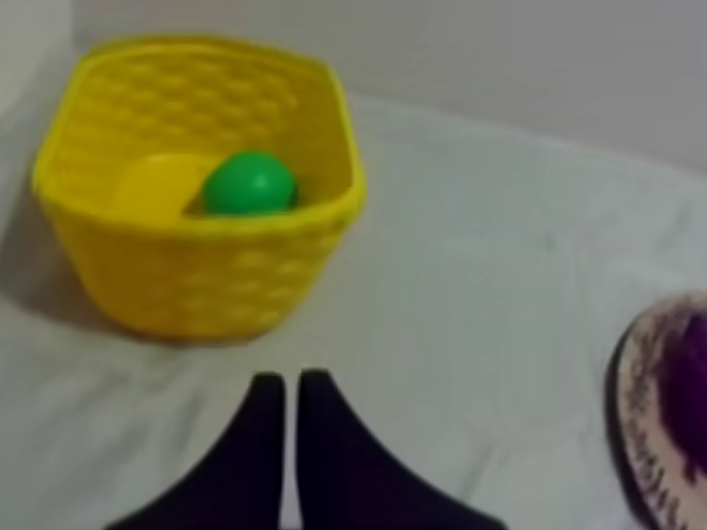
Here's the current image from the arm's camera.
(1) Report the depth value at the pear seen at (x=249, y=183). No need to be exact.
Solution: 44 centimetres
(2) What is the distance between the camera and the spot at pixel (x=661, y=303)? No need to be exact.
Solution: 50 centimetres
(3) What's the 3D distance the basket seen at (x=199, y=272) to the pear seen at (x=249, y=183)? No need to be exact.
Solution: 12 centimetres
(4) Is the spot at pixel (x=466, y=429) more remote from the camera than the basket seen at (x=199, y=272)? Return a boolean.
Solution: true
(5) How far from the spot at pixel (x=32, y=22) is the spot at pixel (x=209, y=342)? No need to be exact.
Solution: 40 centimetres
(6) closer to camera: the spot at pixel (x=32, y=22) or the spot at pixel (x=628, y=467)?
Solution: the spot at pixel (x=628, y=467)
(7) How far is the spot at pixel (x=611, y=22) from me, looking through this camera? No need to be exact.
Solution: 60 centimetres
